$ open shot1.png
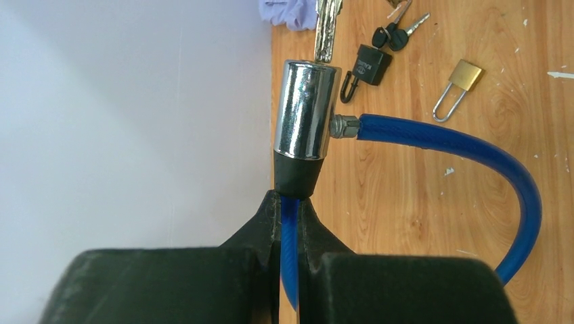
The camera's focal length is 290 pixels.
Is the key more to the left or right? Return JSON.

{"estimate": "right"}

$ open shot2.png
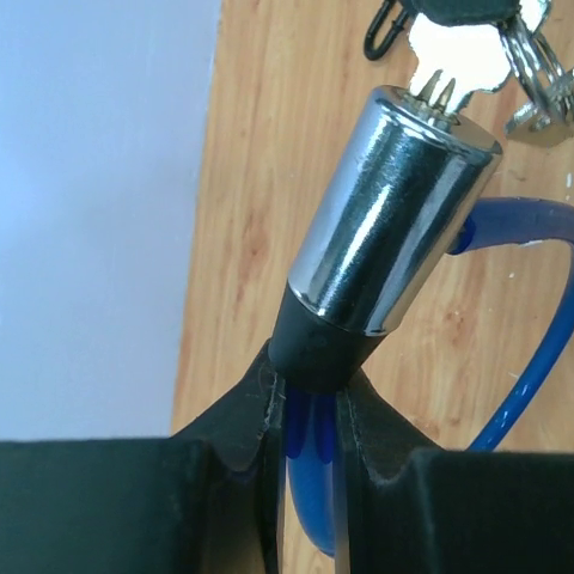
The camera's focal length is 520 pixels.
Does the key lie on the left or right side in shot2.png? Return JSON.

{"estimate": "right"}

